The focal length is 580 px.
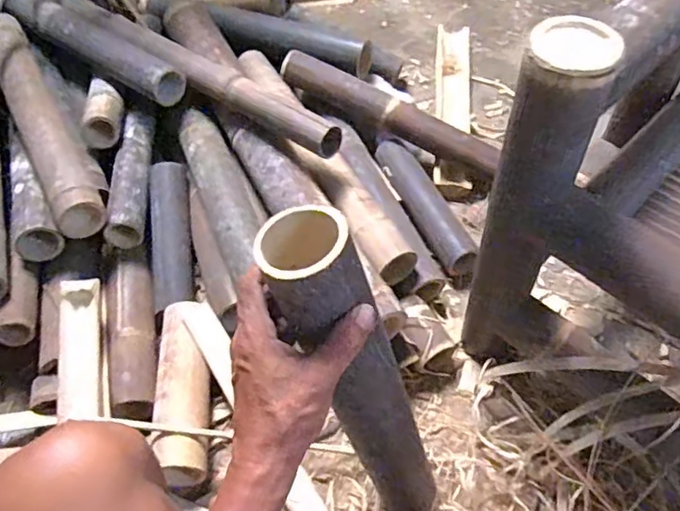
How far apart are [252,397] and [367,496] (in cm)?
39.8

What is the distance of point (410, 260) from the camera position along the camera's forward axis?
82.2 centimetres

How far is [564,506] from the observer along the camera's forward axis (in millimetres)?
689

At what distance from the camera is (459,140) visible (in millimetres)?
996

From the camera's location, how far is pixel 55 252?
0.86 metres

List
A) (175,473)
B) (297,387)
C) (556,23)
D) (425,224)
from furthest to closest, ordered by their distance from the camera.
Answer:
1. (425,224)
2. (175,473)
3. (556,23)
4. (297,387)

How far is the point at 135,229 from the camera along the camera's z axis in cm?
87.6

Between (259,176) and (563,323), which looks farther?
(259,176)

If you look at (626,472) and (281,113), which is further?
(281,113)

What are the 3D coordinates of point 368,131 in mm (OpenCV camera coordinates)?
(49, -218, 1027)

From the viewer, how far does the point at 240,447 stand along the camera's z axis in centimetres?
39.7

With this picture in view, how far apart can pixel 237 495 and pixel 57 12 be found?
38.82 inches

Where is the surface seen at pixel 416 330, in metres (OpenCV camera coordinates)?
(0.107, 0.105, 0.819)

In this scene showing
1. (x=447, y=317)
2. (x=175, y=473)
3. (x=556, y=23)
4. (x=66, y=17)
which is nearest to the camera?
(x=556, y=23)

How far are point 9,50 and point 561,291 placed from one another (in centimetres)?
97.7

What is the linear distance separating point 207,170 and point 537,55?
0.56 meters

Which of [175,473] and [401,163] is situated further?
[401,163]

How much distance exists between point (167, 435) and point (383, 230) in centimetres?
39.5

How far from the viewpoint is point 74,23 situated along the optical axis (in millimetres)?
1027

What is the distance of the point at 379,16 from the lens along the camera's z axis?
52.43 inches

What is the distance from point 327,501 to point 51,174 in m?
0.59

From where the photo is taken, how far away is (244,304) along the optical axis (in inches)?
16.35

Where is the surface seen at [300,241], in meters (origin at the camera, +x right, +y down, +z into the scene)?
(-0.027, -0.010, 0.405)
